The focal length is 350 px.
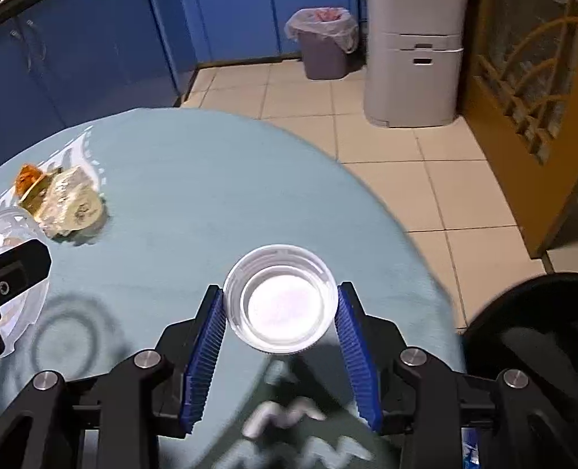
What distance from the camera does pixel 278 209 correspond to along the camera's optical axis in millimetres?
235

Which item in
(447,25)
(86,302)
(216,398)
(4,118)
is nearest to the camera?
(216,398)

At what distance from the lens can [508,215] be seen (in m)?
0.919

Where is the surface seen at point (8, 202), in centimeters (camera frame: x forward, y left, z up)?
(27.7, 29.0, 2.6)

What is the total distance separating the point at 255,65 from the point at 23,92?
4.292 feet

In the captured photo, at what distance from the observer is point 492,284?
797 mm

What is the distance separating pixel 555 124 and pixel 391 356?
89.6 centimetres

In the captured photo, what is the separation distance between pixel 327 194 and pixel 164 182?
0.129 meters

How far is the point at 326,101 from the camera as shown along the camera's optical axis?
1386 mm

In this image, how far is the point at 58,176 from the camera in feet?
0.782

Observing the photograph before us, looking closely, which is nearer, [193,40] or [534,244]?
[534,244]

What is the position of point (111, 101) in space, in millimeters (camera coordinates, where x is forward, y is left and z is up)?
(963, 571, 419)

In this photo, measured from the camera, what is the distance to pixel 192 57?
1.600 meters

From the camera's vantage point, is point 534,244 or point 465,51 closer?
point 534,244

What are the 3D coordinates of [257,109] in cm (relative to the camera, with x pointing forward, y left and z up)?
(140.2, 13.1, 52.5)

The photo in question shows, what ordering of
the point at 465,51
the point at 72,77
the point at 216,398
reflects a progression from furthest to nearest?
the point at 465,51, the point at 72,77, the point at 216,398

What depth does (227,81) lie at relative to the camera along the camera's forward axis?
1.601 m

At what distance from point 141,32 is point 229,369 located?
4.434 feet

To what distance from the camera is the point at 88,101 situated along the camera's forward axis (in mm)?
846

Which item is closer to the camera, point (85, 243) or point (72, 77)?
point (85, 243)

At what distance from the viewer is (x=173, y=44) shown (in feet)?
4.449

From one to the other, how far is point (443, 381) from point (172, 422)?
2.34 inches

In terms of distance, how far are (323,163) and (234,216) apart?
80 millimetres
